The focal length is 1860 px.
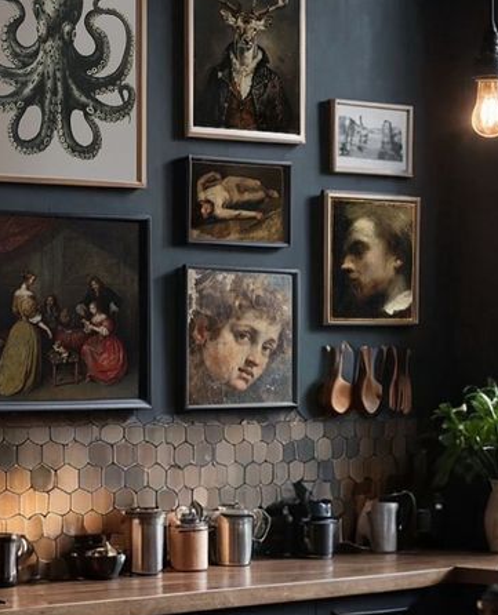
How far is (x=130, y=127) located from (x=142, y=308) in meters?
0.61

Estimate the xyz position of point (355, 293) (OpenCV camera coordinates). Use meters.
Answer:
(0.39, -0.05, 6.88)

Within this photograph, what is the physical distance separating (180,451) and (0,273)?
95cm

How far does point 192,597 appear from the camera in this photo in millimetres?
5516

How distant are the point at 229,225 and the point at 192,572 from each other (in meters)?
1.23

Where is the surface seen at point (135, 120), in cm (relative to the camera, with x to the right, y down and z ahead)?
(-38, -63, 625)

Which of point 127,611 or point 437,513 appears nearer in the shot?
point 127,611

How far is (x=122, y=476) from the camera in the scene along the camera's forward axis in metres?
6.22

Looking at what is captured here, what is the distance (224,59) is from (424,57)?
1040 millimetres

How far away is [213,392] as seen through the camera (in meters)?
6.43

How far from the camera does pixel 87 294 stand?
6.11m

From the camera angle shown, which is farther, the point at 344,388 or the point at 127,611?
the point at 344,388

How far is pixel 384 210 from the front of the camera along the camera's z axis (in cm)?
699

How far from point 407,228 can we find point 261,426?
101 centimetres

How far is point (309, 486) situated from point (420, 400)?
2.12 ft

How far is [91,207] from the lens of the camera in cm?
616

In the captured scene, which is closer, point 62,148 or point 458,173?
point 62,148

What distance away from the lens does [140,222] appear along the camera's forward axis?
6.25 metres

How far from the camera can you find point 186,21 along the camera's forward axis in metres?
6.39

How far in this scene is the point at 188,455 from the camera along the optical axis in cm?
640

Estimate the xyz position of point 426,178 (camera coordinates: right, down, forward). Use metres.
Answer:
(0.68, -0.49, 7.18)
